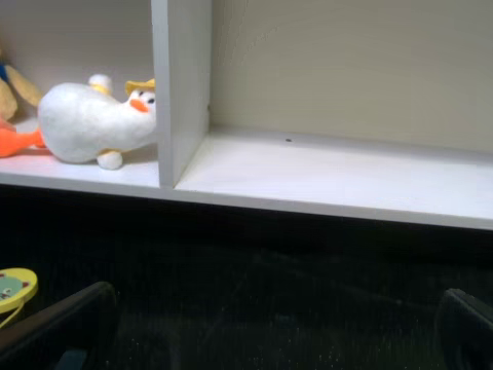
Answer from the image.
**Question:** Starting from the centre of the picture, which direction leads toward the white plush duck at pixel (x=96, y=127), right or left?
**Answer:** Left

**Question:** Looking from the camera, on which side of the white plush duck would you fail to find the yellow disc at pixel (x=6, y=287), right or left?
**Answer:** Right

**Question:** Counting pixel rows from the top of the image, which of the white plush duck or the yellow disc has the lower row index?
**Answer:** The white plush duck

